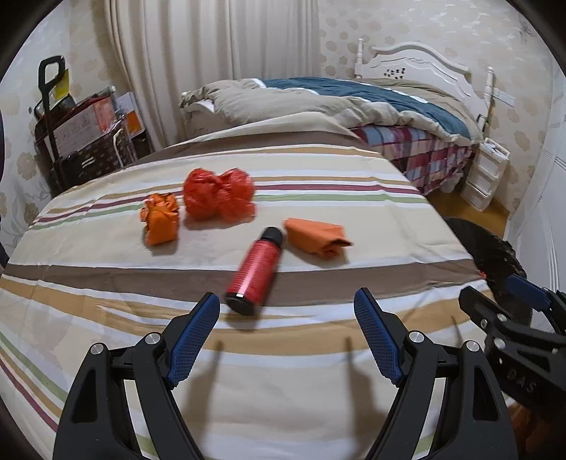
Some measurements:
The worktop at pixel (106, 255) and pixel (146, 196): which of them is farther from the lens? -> Pixel (146, 196) is more distant.
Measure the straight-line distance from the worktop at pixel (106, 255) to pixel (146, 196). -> The distance is about 0.108 m.
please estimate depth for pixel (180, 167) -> About 0.303 m from the camera.
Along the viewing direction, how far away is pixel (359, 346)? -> Estimated at 0.120 m.
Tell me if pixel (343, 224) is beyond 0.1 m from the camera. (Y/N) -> Y
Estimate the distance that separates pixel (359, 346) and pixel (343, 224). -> My estimate is 0.115 m.
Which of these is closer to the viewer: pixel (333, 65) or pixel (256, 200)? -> That would be pixel (256, 200).
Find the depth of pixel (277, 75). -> About 1.776 m from the camera.
